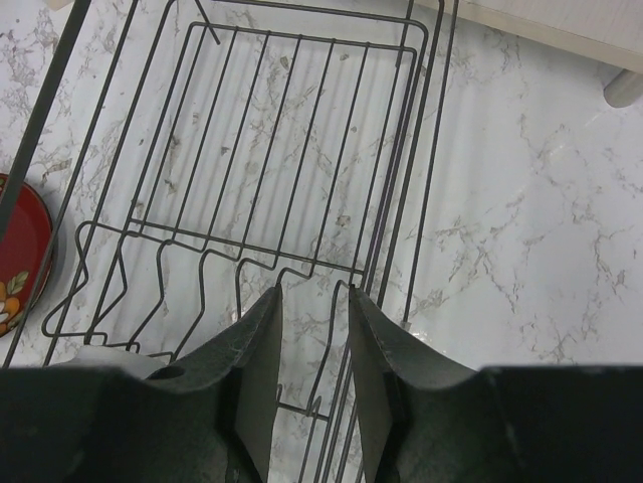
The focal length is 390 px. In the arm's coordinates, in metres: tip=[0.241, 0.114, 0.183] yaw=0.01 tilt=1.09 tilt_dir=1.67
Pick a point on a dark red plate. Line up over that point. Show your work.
Dark red plate: pixel (23, 246)
Spot straight below the gripper: (351, 313)
Offset right in the picture ≈ -0.298 m
Offset up in the picture ≈ 0.063 m
Picture right, in the arm's axes = (cos(yaw), sin(yaw)) = (cos(0.01), sin(0.01)) = (1.000, 0.010)
Picture up, in the arm's axes = (-sin(yaw), cos(yaw)) = (-0.010, 1.000)
Move = offset right × picture right + offset up × picture up = -0.298 × (1.000, 0.010) + 0.063 × (-0.010, 1.000) = (-0.299, 0.060) m
Goal = tip + move = (0.241, 0.114) + (-0.299, 0.060) = (-0.058, 0.174) m
Length of the move = √((-0.299)² + 0.060²) = 0.305 m
Lined up before moving (within 0.02 m)? 0.305 ≥ 0.02, so no
